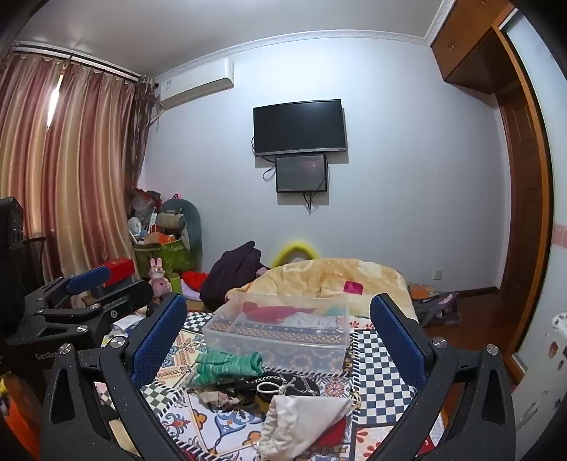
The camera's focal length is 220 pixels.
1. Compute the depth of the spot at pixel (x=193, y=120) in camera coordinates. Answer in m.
~1.84 m
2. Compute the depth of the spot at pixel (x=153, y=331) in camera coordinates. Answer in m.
~0.08 m
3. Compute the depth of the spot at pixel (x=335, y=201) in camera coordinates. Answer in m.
~1.67 m
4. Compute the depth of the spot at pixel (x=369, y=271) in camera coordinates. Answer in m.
~0.94 m
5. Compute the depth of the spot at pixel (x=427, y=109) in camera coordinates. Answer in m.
~1.31 m
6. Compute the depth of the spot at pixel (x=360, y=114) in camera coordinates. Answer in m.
~1.48 m
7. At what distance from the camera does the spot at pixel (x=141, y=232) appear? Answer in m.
~1.74 m
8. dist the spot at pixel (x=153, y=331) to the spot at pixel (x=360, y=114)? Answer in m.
~1.88 m
